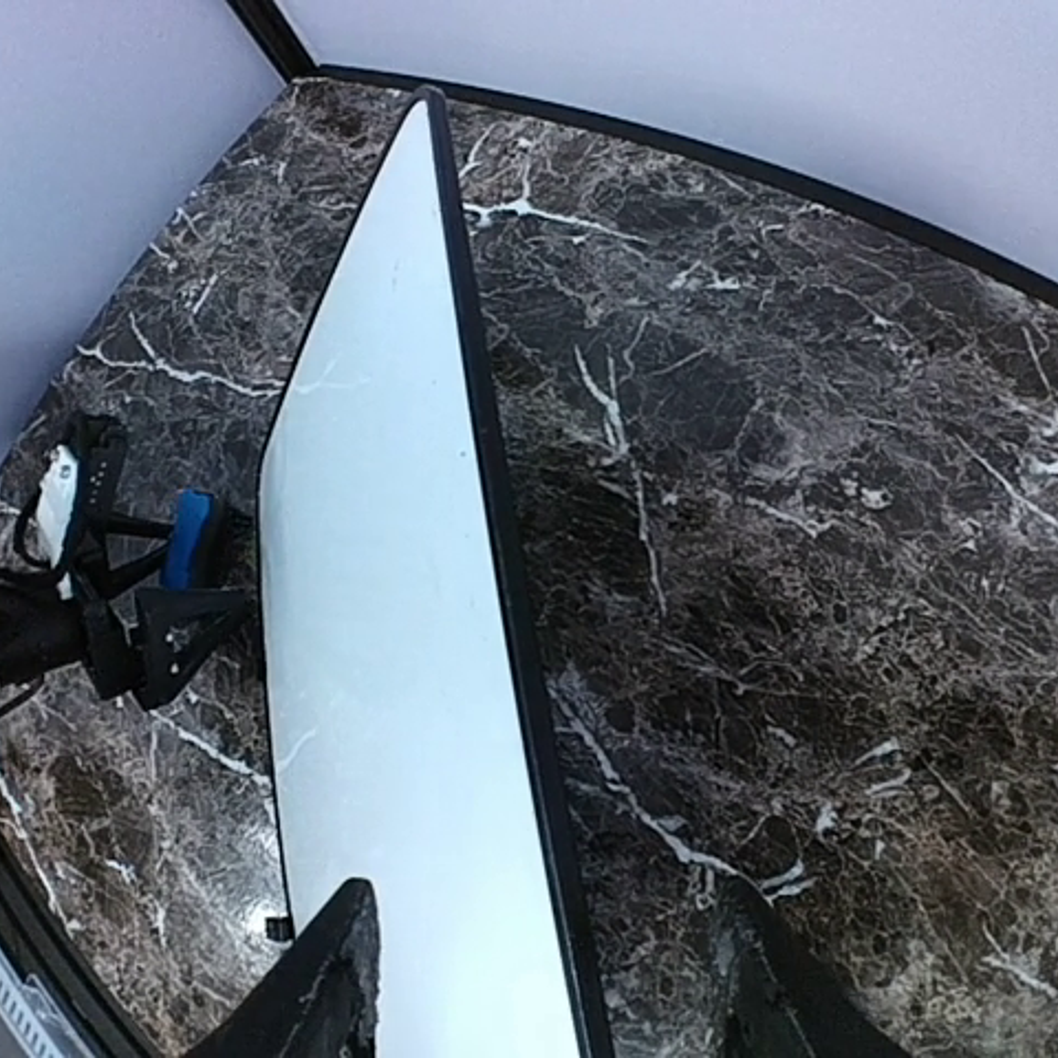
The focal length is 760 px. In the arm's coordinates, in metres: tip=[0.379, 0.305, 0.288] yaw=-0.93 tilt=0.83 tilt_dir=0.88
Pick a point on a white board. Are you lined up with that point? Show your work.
White board: pixel (393, 706)
Where the gripper would land, going straight down: (690, 827)
Offset right in the image ~ -0.074 m
Offset up in the image ~ 0.043 m
Image right, in the arm's axes = (cos(yaw), sin(yaw)) = (cos(-0.93), sin(-0.93)) = (0.598, -0.802)
Image up, in the arm's axes = (-sin(yaw), cos(yaw)) = (0.802, 0.598)
Move = offset right * image right + offset up * image up = -0.074 * (0.598, -0.802) + 0.043 * (0.802, 0.598) = (-0.010, 0.085) m
Target = tip + move = (0.379, 0.305) + (-0.010, 0.085) = (0.369, 0.390) m
Distance to move = sqrt((-0.010)**2 + 0.085**2) = 0.086 m
Lined up (within 0.02 m)? 0.086 >= 0.02, so no
